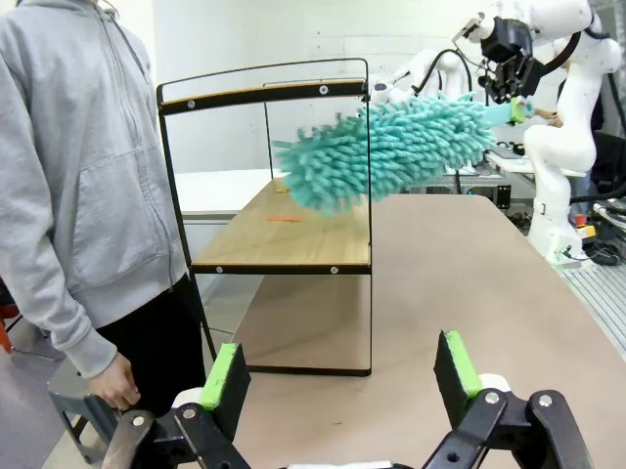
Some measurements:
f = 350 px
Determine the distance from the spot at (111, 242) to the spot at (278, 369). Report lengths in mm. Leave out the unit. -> 338
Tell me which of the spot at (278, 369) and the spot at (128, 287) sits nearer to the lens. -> spot at (278, 369)
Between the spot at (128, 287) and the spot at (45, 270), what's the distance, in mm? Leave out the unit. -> 178
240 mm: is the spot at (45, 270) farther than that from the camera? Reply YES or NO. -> YES
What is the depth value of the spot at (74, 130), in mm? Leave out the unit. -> 415
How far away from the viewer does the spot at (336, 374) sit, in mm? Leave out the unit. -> 430
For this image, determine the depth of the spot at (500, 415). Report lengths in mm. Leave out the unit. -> 85
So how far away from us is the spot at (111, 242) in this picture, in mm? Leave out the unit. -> 509
